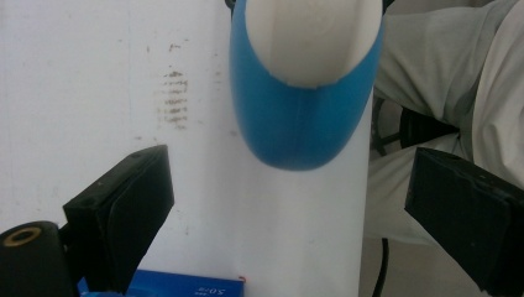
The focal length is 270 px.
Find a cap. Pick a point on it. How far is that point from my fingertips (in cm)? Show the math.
Where the fingertips would meet: at (285, 166), depth ≈ 11.4 cm
Cap: at (309, 37), depth ≈ 5.8 cm
Forward = object depth − fingertip depth = 5.8 − 11.4 = -5.6 cm
Right of the fingertips ≈ 0.1 cm
Down from the fingertips ≈ -3.2 cm
Distance = √(forward² + right² + down²) = √((-5.6)² + 0.1² + (-3.2)²) = 6.5 cm
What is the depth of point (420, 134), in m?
0.53
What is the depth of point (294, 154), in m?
0.10
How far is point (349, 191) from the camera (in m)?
0.32
